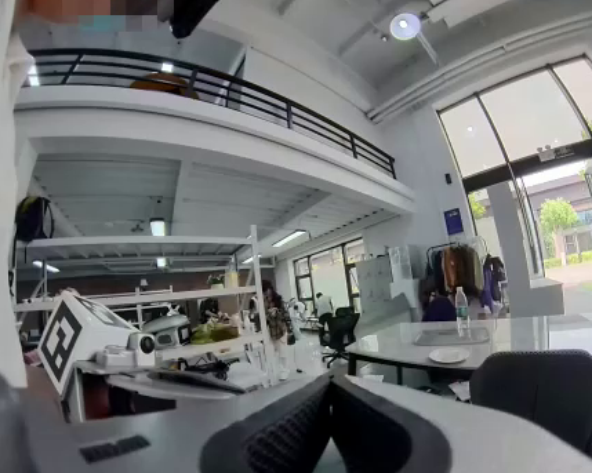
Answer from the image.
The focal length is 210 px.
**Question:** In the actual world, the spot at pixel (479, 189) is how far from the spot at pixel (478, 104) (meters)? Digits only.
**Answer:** 1.908

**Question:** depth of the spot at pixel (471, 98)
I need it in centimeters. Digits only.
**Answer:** 307.4

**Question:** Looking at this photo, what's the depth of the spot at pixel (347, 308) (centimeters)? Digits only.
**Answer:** 308.1

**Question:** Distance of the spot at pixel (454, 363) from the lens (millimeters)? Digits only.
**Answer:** 494

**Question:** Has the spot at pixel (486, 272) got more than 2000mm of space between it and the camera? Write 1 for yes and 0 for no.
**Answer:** 1

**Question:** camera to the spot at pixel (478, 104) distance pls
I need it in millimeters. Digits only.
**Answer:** 2964

